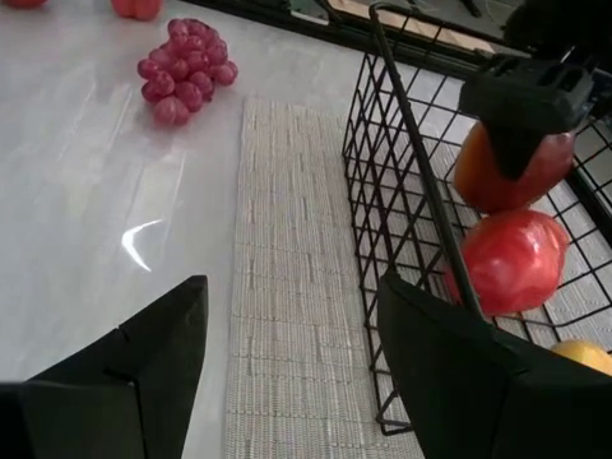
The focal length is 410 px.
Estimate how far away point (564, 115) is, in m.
0.198
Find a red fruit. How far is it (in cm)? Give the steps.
Position in the image: (513, 247)
Opposite edges: (504, 212), (534, 306)
Apparent span = sqrt((534 - 504)**2 + (306 - 212)**2) = 99 px
Physical span ~ 6.5 cm
Depth = focal length * physical span / apparent span = 410 * 6.5 / 99 = 26.9 cm
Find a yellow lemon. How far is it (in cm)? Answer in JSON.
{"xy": [594, 355], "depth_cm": 23.1}
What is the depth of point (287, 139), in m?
0.374
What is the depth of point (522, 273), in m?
0.258
